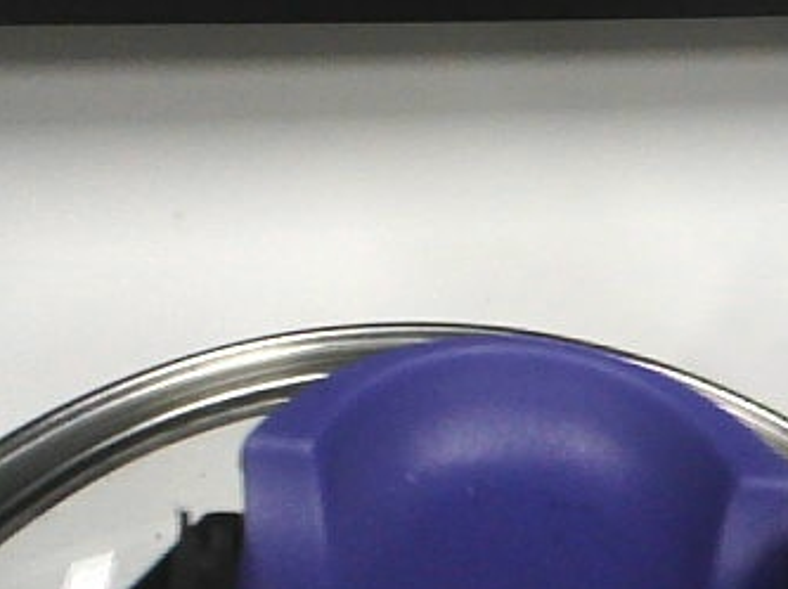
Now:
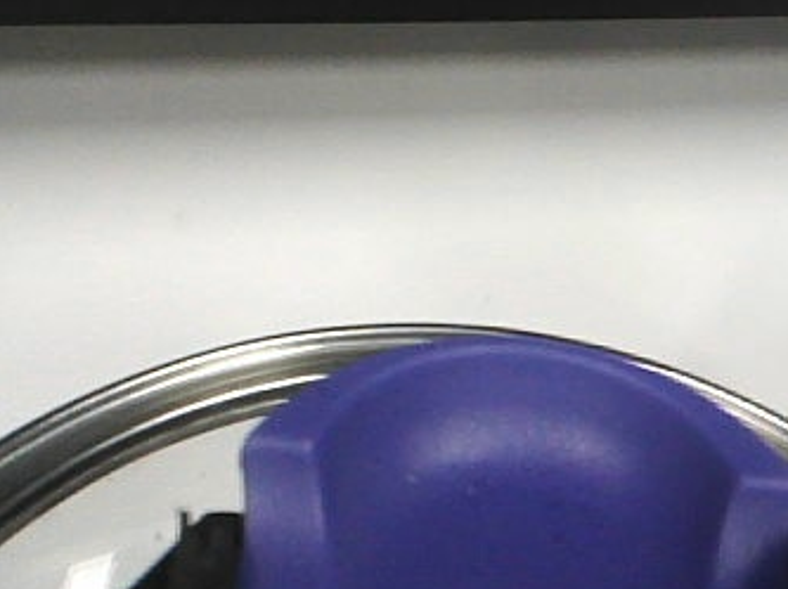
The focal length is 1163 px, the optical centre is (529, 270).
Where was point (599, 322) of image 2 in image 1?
[601, 323]
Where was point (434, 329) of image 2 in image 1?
[435, 329]
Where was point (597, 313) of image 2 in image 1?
[598, 313]
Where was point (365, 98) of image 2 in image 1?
[367, 98]
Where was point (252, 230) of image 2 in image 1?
[253, 230]
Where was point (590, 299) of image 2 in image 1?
[591, 299]
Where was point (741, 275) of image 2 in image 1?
[743, 276]
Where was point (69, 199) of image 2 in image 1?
[72, 199]
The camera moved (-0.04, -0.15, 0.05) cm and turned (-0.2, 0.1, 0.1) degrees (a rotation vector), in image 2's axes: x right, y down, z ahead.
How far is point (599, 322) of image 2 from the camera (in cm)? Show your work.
Match in image 1: (601, 323)
Lens distortion: small
Corrected for the turn = (601, 323) rotated by (0.2, -0.1, -0.1) degrees = (599, 319)
Shift in y = 319 - 322 = -3 px, too small to triangulate
Depth by eye ≈ 42.7 cm
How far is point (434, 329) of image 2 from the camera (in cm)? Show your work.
Match in image 1: (435, 329)
Lens distortion: small
Corrected for the turn = (435, 329) rotated by (0.2, -0.1, -0.1) degrees = (433, 325)
Shift in y = 325 - 329 = -4 px, too small to triangulate
Depth by eye ≈ 19.3 cm
